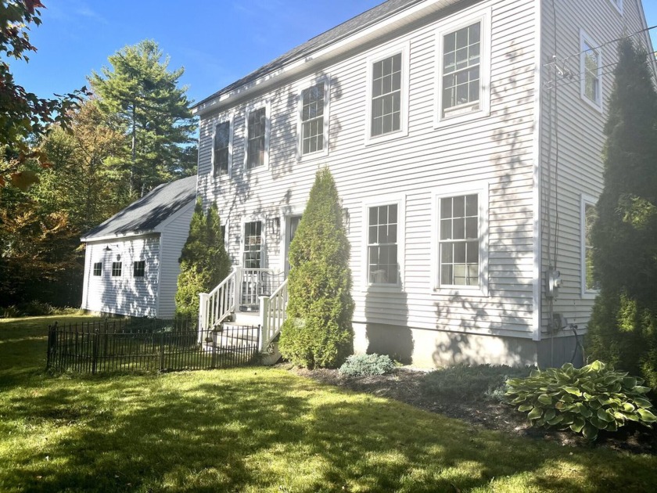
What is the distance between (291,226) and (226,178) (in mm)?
3292

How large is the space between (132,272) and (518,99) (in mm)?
16222

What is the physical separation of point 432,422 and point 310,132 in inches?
318

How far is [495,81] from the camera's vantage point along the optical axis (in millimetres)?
8414

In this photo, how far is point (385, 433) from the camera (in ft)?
16.9

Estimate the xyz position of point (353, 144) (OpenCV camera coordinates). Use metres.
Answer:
(0.55, -2.29, 10.72)

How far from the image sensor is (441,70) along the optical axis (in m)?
9.21

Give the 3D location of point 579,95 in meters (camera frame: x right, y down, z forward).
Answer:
(4.80, -2.90, 9.15)

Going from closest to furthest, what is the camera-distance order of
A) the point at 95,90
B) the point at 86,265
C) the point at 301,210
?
the point at 301,210
the point at 86,265
the point at 95,90

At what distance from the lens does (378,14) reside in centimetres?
1134

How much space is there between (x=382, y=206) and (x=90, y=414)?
6524mm

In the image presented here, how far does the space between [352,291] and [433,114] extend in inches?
156

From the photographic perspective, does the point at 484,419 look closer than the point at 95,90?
Yes

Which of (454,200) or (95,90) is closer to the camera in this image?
(454,200)

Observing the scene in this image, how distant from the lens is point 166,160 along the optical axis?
3431 cm

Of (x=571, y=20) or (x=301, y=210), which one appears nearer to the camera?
(x=571, y=20)

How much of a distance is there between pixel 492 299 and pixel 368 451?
170 inches

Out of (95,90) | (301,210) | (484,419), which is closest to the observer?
(484,419)

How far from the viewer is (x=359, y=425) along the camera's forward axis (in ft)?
17.8

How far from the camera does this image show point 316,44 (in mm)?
12242

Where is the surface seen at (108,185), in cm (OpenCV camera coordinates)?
(-1350, -372, 2927)

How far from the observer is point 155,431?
516 cm

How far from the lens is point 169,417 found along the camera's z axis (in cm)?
568
